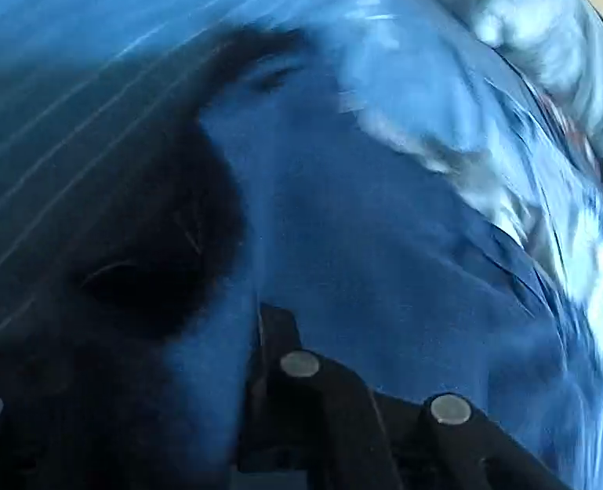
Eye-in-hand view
**What's the depth of the surface at [447, 41] in this frame in centimetres?**
around 68.0 centimeters

**I want to know how far the surface at [496, 1] is from the surface at [516, 45]. Answer in centimetres.**
around 17.2 centimeters

**From this vantage point, how far off is the surface at [546, 114] in centimetres?**
around 110.3 centimeters

**What is the distance between the camera and the surface at [508, 470] in centimetres?**
around 6.2 centimeters

**Work out how far the surface at [496, 1] is from the camera's viewpoint. Answer in centimetres.**
around 91.7 centimeters

